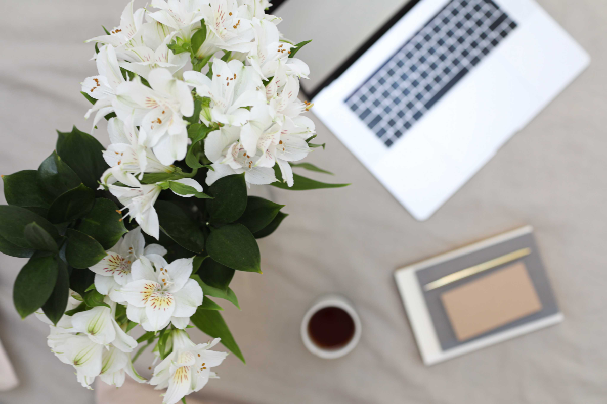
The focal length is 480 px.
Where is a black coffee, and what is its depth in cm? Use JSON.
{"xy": [331, 327], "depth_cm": 65.0}
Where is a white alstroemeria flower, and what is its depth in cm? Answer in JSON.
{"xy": [141, 199], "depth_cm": 32.9}
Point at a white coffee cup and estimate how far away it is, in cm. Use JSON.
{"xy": [324, 304], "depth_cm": 61.7}
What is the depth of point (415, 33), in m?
0.673
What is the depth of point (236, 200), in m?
0.367
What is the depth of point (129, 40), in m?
0.339
